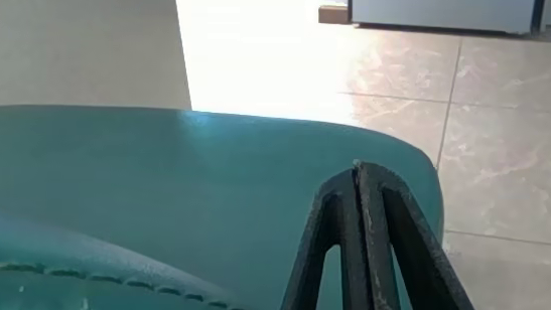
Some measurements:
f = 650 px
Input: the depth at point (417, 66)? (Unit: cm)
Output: 199.5 cm.
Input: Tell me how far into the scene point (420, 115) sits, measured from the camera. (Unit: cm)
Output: 174.7 cm.
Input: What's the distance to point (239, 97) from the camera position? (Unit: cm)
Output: 188.6 cm.
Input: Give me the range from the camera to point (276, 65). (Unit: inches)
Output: 80.8 in.
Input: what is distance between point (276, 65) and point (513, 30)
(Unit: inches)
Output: 31.1 in.
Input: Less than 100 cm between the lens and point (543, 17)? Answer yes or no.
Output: No.
